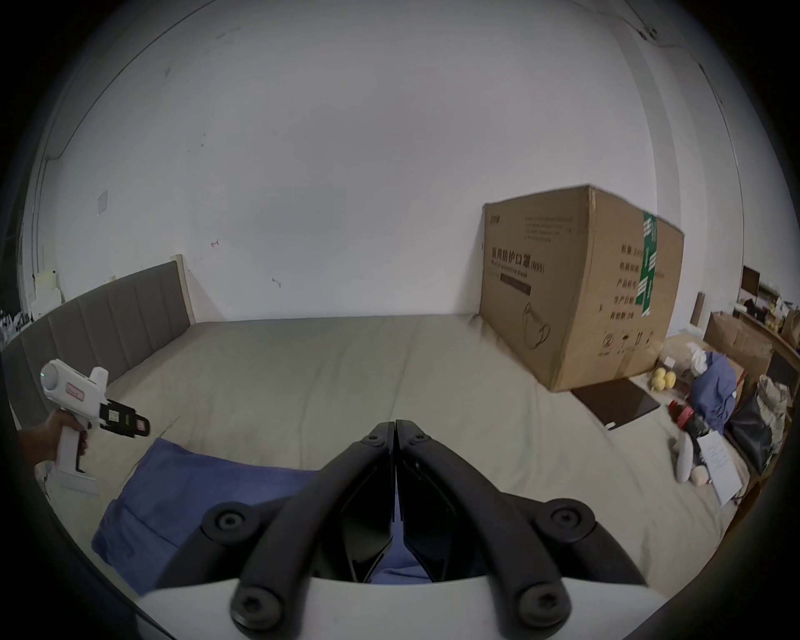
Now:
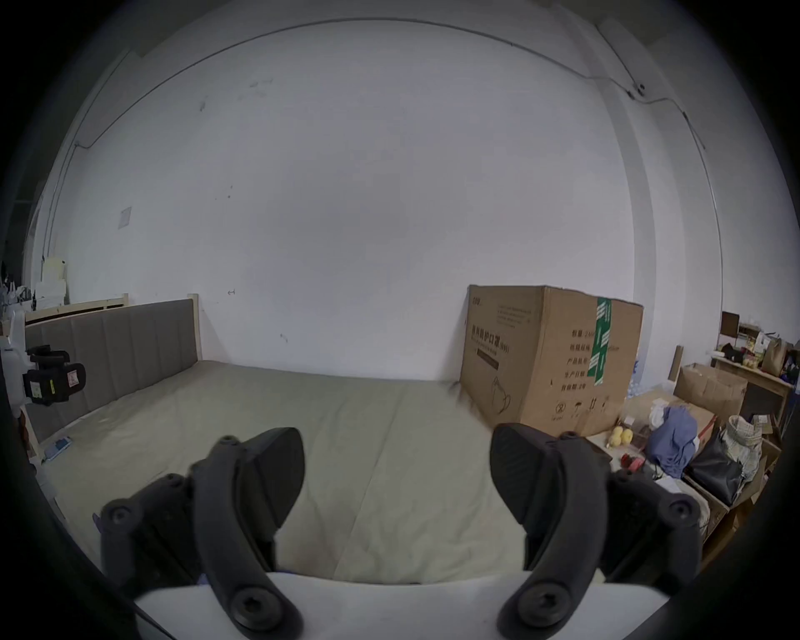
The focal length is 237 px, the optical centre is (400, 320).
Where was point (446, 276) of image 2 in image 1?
[458, 193]
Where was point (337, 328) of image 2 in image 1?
[335, 263]
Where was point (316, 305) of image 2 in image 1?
[308, 240]
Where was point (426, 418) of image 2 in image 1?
[448, 358]
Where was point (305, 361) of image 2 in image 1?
[303, 305]
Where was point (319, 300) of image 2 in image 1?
[312, 233]
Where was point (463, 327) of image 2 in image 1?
[481, 251]
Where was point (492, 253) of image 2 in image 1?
[508, 168]
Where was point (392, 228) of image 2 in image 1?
[389, 143]
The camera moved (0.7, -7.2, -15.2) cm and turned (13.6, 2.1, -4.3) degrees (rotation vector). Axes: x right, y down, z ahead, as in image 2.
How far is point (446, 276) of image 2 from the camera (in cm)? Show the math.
In image 1: (458, 193)
Lens distortion: too large to triangulate
Estimated depth: about 113.9 cm
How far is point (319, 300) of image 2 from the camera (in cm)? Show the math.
In image 1: (312, 233)
Lens distortion: too large to triangulate
Estimated depth: about 111.2 cm
